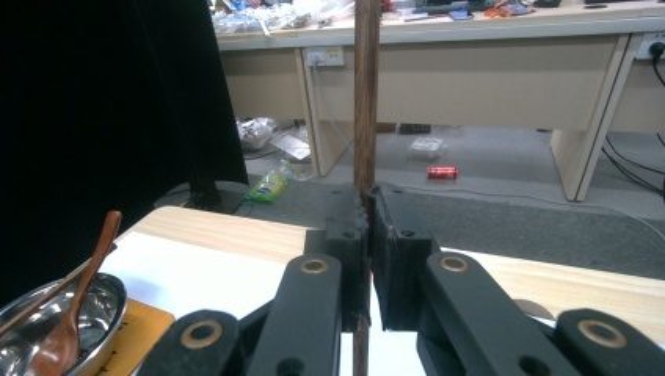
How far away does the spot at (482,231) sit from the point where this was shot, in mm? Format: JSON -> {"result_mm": 1386}
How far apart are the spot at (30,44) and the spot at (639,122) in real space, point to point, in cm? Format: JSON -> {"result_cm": 206.7}
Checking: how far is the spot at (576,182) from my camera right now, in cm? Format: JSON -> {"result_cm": 144.4}
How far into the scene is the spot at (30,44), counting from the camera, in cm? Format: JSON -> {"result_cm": 104.1}
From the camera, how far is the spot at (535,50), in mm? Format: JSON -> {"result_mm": 1221}
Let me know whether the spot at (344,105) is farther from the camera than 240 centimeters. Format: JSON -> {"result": false}
